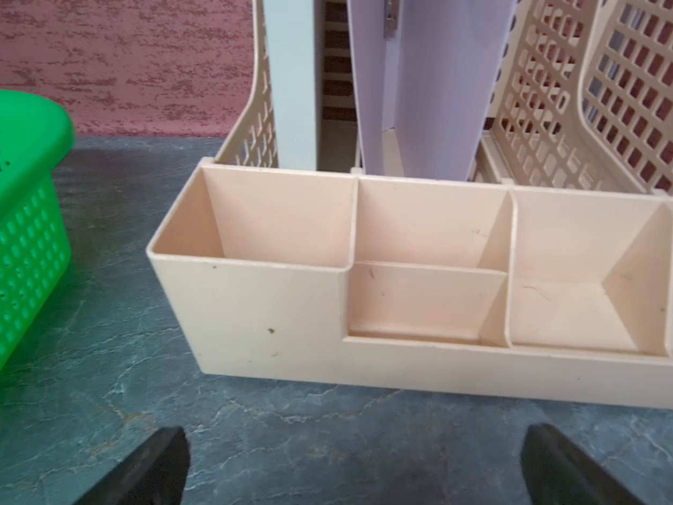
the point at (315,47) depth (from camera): 161 millimeters
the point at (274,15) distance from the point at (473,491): 217 millimeters
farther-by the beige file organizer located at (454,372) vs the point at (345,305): 28 millimeters
